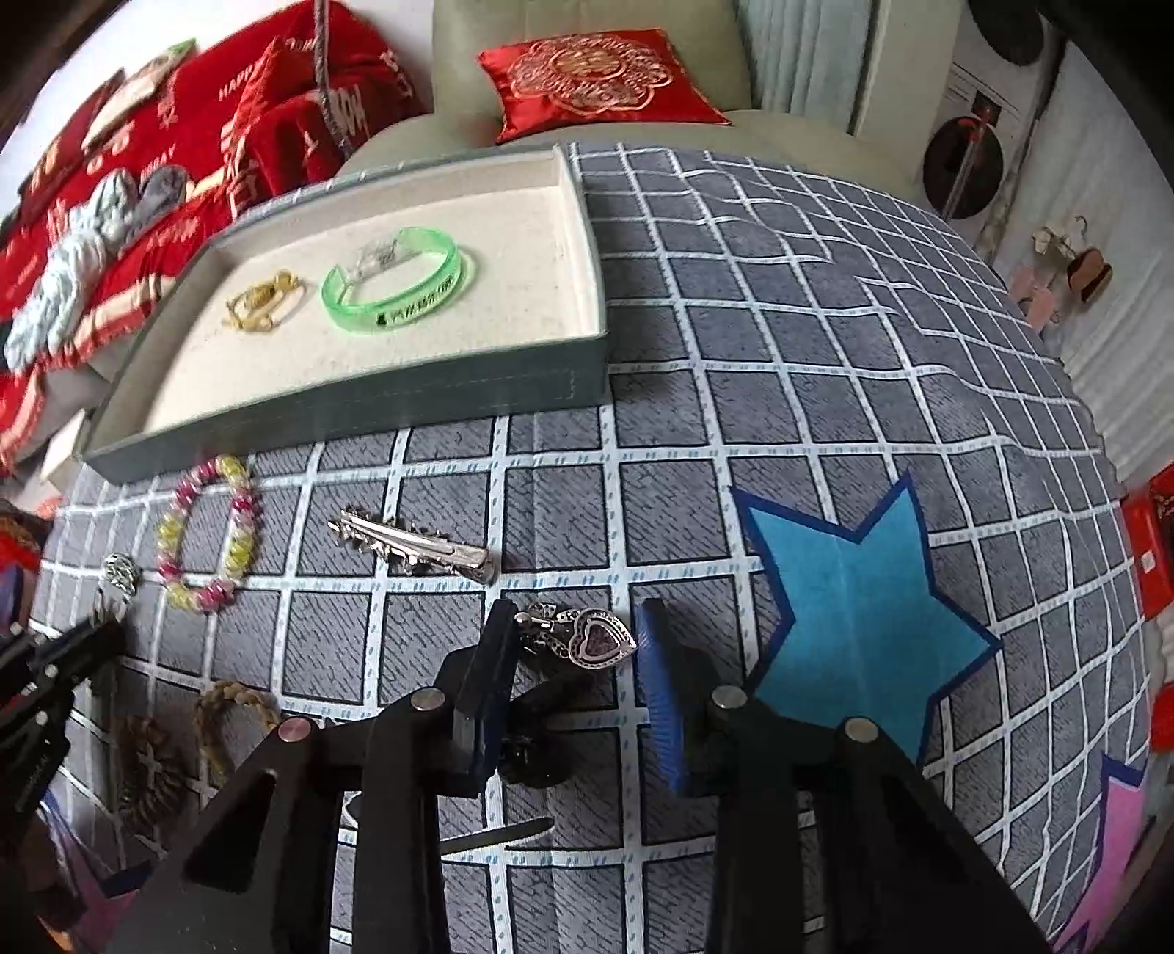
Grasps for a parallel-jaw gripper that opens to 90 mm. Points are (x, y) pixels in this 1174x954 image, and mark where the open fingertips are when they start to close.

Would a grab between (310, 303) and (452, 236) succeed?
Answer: Yes

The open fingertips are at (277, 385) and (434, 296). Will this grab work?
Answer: No

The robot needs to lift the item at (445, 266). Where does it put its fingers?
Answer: [[314, 313], [466, 247]]

